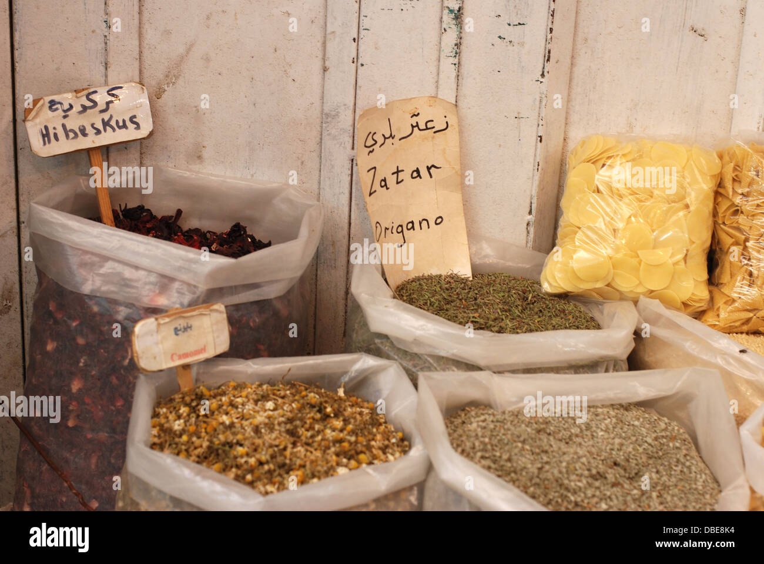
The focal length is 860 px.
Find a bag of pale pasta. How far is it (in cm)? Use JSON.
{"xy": [636, 222], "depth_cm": 104.3}
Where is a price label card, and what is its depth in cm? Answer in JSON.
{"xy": [413, 187], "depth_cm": 111.5}
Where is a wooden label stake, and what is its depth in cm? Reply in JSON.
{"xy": [89, 127], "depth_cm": 106.5}
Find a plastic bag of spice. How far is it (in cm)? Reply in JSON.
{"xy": [136, 291], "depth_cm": 94.7}
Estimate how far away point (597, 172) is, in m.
1.08
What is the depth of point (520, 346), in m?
0.95
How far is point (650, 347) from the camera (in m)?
1.05
